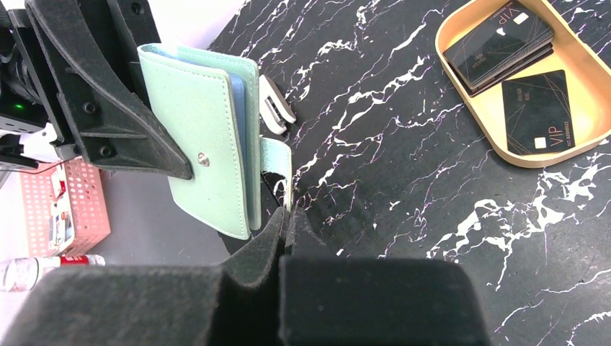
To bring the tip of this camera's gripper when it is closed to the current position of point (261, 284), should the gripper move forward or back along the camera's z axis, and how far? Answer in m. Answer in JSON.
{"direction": "back", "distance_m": 0.095}

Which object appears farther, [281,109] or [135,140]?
[281,109]

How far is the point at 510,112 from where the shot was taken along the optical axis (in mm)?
326

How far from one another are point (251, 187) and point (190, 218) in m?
0.449

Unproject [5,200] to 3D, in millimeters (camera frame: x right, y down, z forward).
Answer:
(-1062, 84, 1092)

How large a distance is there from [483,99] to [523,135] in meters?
0.058

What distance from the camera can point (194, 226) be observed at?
0.565 metres

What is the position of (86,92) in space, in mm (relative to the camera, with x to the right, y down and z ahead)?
(-136, -52, 191)

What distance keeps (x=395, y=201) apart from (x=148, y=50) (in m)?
0.303

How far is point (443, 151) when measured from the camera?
0.361 metres

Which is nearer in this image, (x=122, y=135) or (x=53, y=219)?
(x=122, y=135)

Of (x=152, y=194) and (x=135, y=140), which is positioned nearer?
(x=135, y=140)

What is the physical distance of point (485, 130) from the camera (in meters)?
0.310

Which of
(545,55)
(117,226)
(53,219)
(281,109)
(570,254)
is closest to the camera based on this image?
(570,254)

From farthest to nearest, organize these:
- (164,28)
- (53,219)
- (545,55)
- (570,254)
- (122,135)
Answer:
(53,219), (164,28), (545,55), (570,254), (122,135)

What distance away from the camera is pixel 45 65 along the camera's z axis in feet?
0.614

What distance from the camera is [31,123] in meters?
0.280

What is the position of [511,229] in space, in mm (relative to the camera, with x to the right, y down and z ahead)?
(206, 53, 310)

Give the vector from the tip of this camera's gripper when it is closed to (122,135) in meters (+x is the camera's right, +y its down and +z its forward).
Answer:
(-0.106, -0.043, 0.043)

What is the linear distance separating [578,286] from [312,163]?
317 millimetres

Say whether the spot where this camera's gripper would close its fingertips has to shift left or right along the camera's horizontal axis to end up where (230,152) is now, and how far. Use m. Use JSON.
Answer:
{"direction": "left", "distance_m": 0.030}

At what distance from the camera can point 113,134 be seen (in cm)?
19.4

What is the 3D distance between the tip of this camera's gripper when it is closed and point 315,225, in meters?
0.287

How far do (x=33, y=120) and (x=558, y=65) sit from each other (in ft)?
1.664

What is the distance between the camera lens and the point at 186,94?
15.5 cm

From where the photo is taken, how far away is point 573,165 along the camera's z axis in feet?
0.965

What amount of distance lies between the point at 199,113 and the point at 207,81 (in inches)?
0.81
